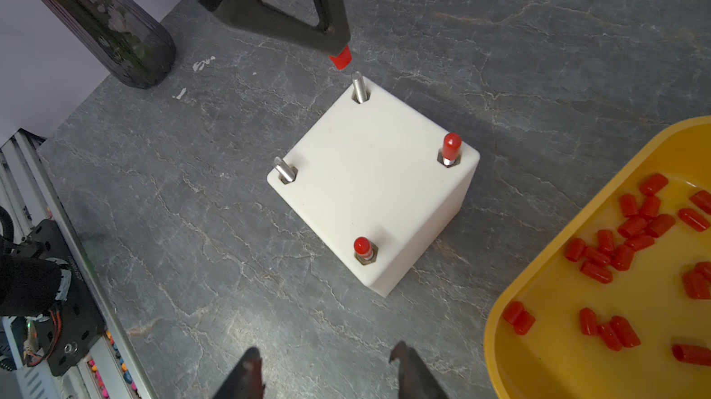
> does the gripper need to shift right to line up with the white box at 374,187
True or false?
true
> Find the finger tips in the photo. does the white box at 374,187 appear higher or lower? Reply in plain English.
In the photo, the white box at 374,187 appears higher than the finger tips.
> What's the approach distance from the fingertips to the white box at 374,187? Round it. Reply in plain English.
Only counting the approach direction, the white box at 374,187 is forward of the fingertip plane by 12 cm.
